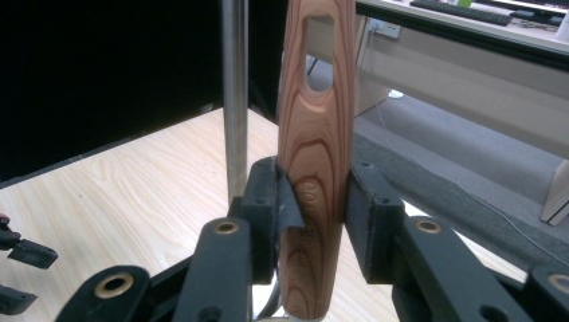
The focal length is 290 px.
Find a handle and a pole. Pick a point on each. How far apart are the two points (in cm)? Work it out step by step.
Handle: pixel (318, 167), depth ≈ 9.3 cm
Pole: pixel (235, 94), depth ≈ 20.6 cm
Offset across the image ≈ 6.6 cm
Depth offset = 20.6 − 9.3 = 11.3 cm
Distance = √(offset across the image² + depth offset²) = √(6.6² + 11.3²) = 13.1 cm
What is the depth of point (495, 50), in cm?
86.3
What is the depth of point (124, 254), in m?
0.388
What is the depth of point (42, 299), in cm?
33.6
